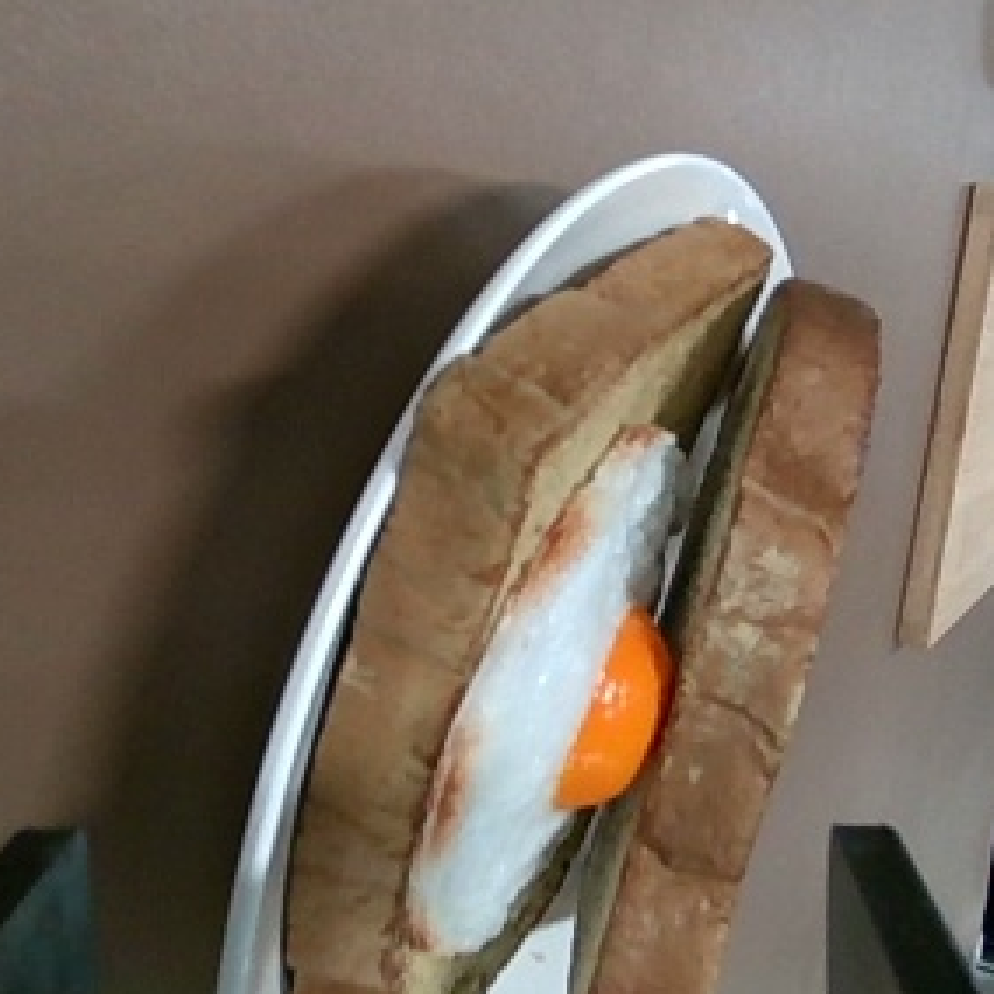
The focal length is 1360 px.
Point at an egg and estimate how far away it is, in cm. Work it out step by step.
Location: (554, 729)
Edge pixels: (452, 949), (681, 450)
Size in the image = sqrt((681 - 452)^2 + (949 - 450)^2) = 549 px
Physical size ≈ 8.5 cm
Depth = focal length * physical size / size in the image = 1360 * 8.5 / 549 = 21.1 cm
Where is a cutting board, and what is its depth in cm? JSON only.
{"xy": [992, 369], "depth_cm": 73.1}
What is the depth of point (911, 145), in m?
0.543
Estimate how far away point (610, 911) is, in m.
0.211
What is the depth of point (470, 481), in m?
0.166
